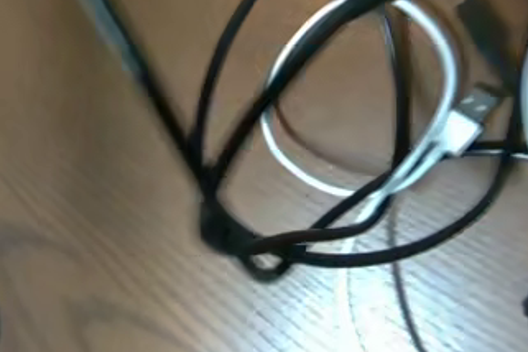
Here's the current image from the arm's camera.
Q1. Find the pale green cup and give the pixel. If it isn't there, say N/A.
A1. N/A

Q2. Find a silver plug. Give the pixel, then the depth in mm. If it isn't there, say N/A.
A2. <476, 104>, 206 millimeters

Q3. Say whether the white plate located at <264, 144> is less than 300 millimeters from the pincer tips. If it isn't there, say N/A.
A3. N/A

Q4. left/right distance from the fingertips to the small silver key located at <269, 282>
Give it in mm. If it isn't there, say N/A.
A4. N/A

